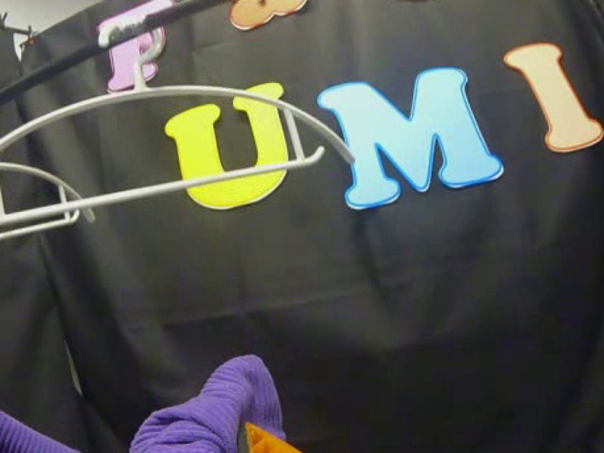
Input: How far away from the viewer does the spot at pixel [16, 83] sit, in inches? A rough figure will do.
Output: 13 inches
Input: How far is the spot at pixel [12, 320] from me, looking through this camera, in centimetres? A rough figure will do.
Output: 83 centimetres
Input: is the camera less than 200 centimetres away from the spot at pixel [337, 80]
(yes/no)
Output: yes
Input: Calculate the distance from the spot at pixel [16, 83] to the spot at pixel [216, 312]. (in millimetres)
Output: 645 millimetres
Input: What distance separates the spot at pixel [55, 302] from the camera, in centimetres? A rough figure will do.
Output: 97 centimetres
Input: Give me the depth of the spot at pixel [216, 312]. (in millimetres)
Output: 850 millimetres
